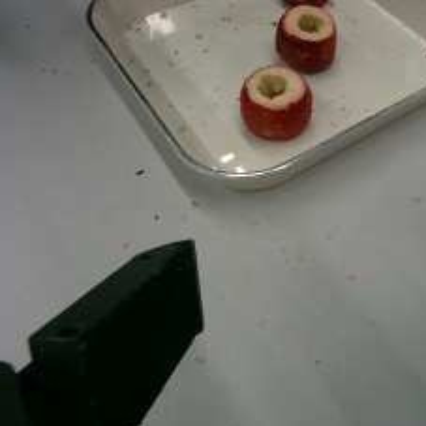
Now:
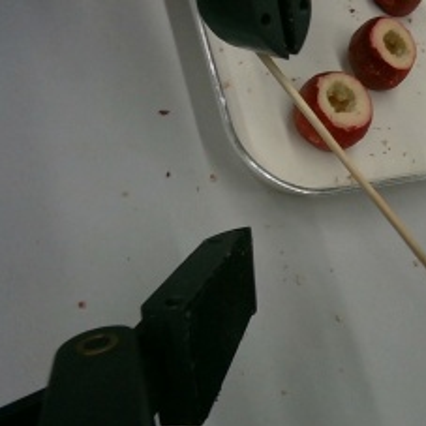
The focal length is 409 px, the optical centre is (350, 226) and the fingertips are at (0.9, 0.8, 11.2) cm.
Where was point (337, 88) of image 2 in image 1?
[268, 82]
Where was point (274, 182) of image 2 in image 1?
[236, 177]
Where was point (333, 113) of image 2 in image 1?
[267, 101]
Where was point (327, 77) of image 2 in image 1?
[254, 77]
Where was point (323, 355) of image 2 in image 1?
[347, 314]
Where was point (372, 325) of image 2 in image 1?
[391, 270]
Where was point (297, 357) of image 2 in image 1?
[321, 325]
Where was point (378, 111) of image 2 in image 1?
[323, 86]
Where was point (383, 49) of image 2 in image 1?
[300, 32]
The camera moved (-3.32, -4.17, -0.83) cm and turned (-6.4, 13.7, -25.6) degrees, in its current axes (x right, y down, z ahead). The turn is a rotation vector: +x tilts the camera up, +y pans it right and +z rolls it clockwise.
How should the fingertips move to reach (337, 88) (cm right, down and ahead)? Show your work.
In image 1: (268, 82)
Lens distortion: small
With the camera's turn undone = (268, 82) rotated by (6.4, -13.7, 25.6) degrees = (248, -28)
Shift in y = -28 - 88 = -116 px
Pixels from centre = -28 - 226 = -254 px
Depth = (focal length * move down - pixels from centre * move ahead) / shift = (409 * (-4.17) - (-254) * (-0.83)) / (-116) = (-1705.53 - 210.82) / (-116) = -1916.35 / (-116) = 16.5 cm
Right of the camera = (x - centre x) * depth / focal length = (337 - 350) * 16.5 / 409 = -0.5 cm
Down from the camera = (y - centre y) * depth / focal length = (88 - 226) * 16.5 / 409 = -5.6 cm
Offset = (right, down, depth) - fingertips = (-0.5, -5.6, 16.5) - (0.9, 0.8, 11.2) = (-1.4, -6.4, 5.3) cm
Between the fingers? no
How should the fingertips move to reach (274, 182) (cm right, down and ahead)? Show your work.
In image 1: (236, 177)
Lens distortion: small
With the camera's turn undone = (236, 177) rotated by (6.4, -13.7, 25.6) degrees = (168, 50)
Shift in y = 50 - 182 = -132 px
Pixels from centre = 50 - 226 = -176 px
Depth = (focal length * move down - pixels from centre * move ahead) / shift = (409 * (-4.17) - (-176) * (-0.83)) / (-132) = (-1705.53 - 146.08) / (-132) = -1851.61 / (-132) = 14.0 cm
Right of the camera = (x - centre x) * depth / focal length = (274 - 350) * 14.0 / 409 = -2.6 cm
Down from the camera = (y - centre y) * depth / focal length = (182 - 226) * 14.0 / 409 = -1.5 cm
Offset = (right, down, depth) - fingertips = (-2.6, -1.5, 14.0) - (0.9, 0.8, 11.2) = (-3.5, -2.3, 2.8) cm
Between the fingers? no
